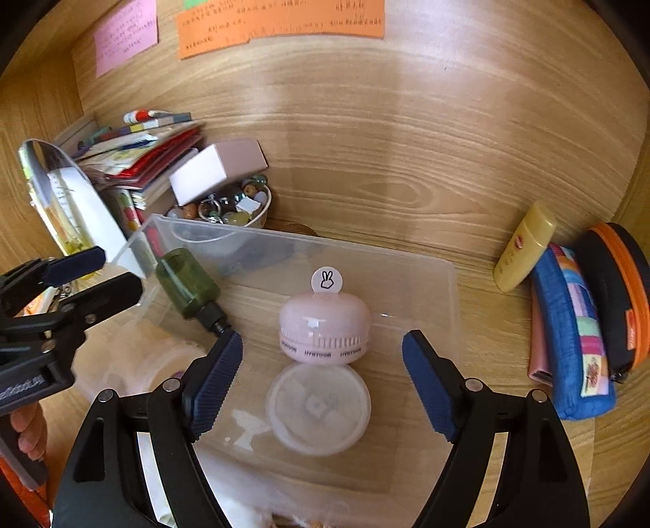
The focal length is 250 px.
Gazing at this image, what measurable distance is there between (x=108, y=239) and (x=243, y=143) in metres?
0.186

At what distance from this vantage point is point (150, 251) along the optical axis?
0.637 ft

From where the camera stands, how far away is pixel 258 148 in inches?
8.93

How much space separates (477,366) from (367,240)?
6.95 inches

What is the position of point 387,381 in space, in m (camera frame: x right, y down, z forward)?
(0.050, 0.084, 0.171)

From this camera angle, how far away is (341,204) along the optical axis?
0.846ft

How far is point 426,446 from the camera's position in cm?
13.5

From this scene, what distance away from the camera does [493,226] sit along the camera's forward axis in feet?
0.724

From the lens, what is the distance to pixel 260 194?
0.228m

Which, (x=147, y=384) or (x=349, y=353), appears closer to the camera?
(x=147, y=384)

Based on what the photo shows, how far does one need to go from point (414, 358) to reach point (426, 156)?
0.594 feet

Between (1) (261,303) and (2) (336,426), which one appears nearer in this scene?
(2) (336,426)

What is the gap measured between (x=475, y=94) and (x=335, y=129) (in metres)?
0.131

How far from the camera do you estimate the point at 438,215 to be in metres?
0.236

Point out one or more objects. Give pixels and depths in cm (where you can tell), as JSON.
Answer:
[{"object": "black-orange case", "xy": [621, 293]}, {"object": "yellow tube", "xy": [524, 247], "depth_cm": 17.7}, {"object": "blue pouch", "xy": [576, 337]}, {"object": "flat white round case", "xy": [319, 406], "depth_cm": 13.3}, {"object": "pink round gadget", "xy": [325, 325], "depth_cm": 14.5}]

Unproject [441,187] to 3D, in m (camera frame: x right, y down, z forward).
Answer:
(0.116, -0.080, 0.213)

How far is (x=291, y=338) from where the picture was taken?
0.143 metres

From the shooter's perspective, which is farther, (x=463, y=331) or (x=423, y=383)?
(x=463, y=331)
